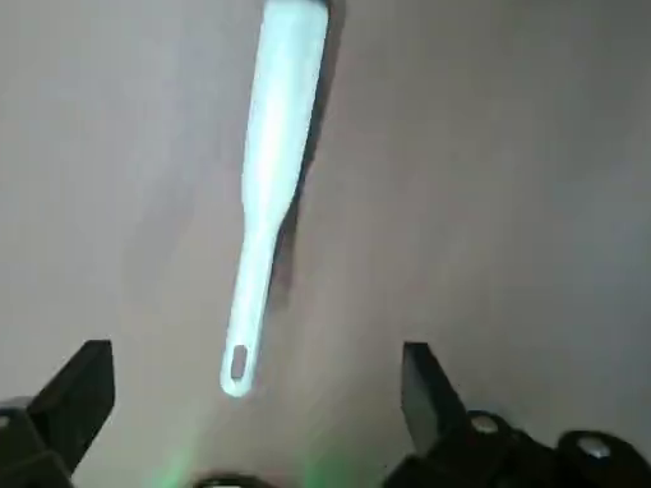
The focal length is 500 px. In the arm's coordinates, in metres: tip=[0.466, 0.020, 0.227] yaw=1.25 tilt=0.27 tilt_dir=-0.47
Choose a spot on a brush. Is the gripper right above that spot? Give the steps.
Brush: pixel (278, 130)
Where the gripper would land: (290, 157)
Gap right in the image ~ -0.007 m
Gap up in the image ~ 0.018 m
Image right, in the arm's axes = (cos(yaw), sin(yaw)) = (cos(1.25), sin(1.25)) = (0.315, 0.949)
Image up, in the arm's axes = (-sin(yaw), cos(yaw)) = (-0.949, 0.315)
Move = gap right * image right + gap up * image up = -0.007 * (0.315, 0.949) + 0.018 * (-0.949, 0.315) = (-0.019, -0.001) m
Target = tip + move = (0.466, 0.020) + (-0.019, -0.001) = (0.447, 0.019) m
Distance to move = sqrt((-0.019)**2 + (-0.001)**2) = 0.019 m
Lined up (within 0.02 m)? 0.019 < 0.02, so yes
